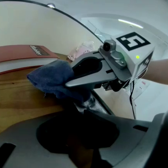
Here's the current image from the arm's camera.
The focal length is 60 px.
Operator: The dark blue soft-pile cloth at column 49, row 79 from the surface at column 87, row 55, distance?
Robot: 0.112 m
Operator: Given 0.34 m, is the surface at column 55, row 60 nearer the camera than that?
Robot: yes
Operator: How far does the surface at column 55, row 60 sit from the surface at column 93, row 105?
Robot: 0.212 m
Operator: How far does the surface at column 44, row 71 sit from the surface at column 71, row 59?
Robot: 0.289 m
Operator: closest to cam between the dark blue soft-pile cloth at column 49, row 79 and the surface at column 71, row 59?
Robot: the dark blue soft-pile cloth at column 49, row 79
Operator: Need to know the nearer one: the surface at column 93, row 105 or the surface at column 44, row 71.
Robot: the surface at column 44, row 71
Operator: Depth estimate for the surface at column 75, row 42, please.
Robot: 0.377 m
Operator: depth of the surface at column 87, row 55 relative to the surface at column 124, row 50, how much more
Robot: 0.036 m
